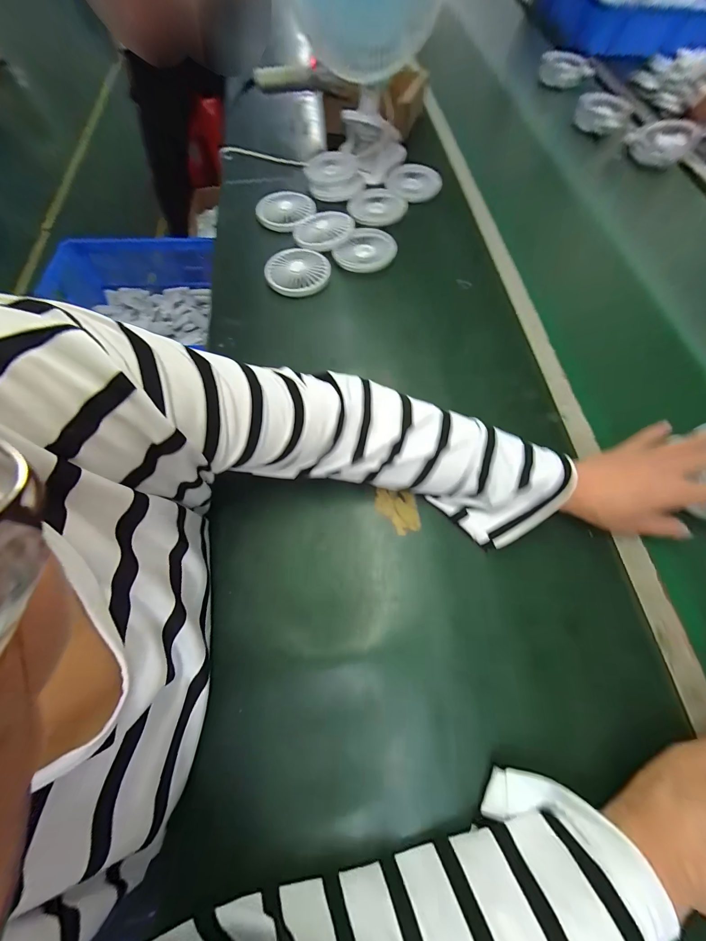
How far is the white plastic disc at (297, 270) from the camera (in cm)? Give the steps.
Opposite edges: (263, 273), (331, 273)
Real size ~ 9.5 cm
Size in pixels = 331 - 263 = 68 px
Focal length ~ 320 px
Depth = focal length * real size / size in pixels = 320 * 9.5 / 68 = 44.7 cm
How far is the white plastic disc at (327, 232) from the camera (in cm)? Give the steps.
Opposite edges: (293, 232), (353, 232)
Real size ~ 9.0 cm
Size in pixels = 353 - 293 = 60 px
Depth = focal length * real size / size in pixels = 320 * 9.0 / 60 = 48.0 cm
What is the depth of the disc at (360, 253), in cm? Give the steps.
Opposite edges: (331, 251), (397, 251)
Real size ~ 9.6 cm
Size in pixels = 397 - 331 = 66 px
Depth = focal length * real size / size in pixels = 320 * 9.6 / 66 = 46.5 cm
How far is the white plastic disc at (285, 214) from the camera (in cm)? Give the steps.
Opposite edges: (255, 211), (316, 211)
Real size ~ 9.5 cm
Size in pixels = 316 - 255 = 61 px
Depth = focal length * real size / size in pixels = 320 * 9.5 / 61 = 49.8 cm
